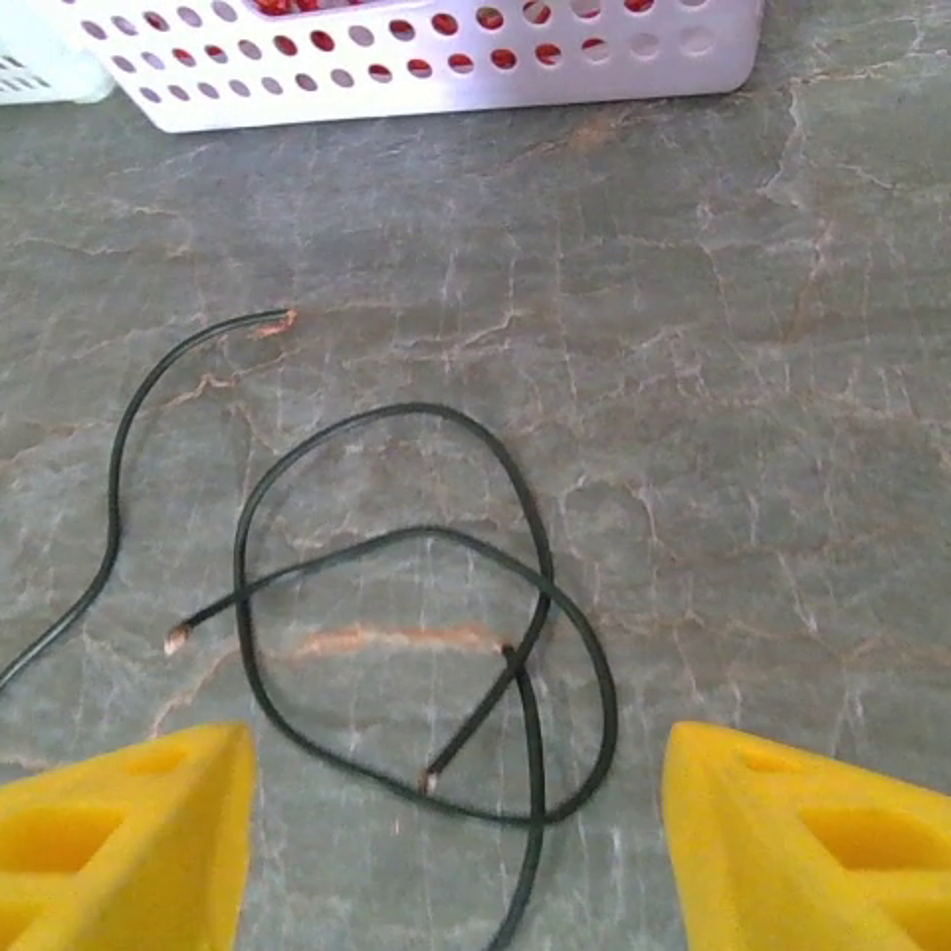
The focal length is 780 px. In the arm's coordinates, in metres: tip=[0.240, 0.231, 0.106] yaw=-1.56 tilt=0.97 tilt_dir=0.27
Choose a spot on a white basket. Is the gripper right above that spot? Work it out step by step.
White basket: at (205, 64)
Where the gripper would land: (601, 804)
Error right in the picture ≈ -0.113 m
Error up in the picture ≈ 0.243 m
Picture right, in the arm's axes = (cos(yaw), sin(yaw)) = (cos(-1.56), sin(-1.56)) = (0.011, -1.000)
Picture up, in the arm's axes = (-sin(yaw), cos(yaw)) = (1.000, 0.011)
Move = error right × picture right + error up × picture up = -0.113 × (0.011, -1.000) + 0.243 × (1.000, 0.011) = (0.242, 0.116) m
Target = tip + move = (0.240, 0.231) + (0.242, 0.116) = (0.482, 0.347) m
Length of the move = √(0.242² + 0.116²) = 0.268 m
Lined up (within 0.02 m)? 0.268 ≥ 0.02, so no
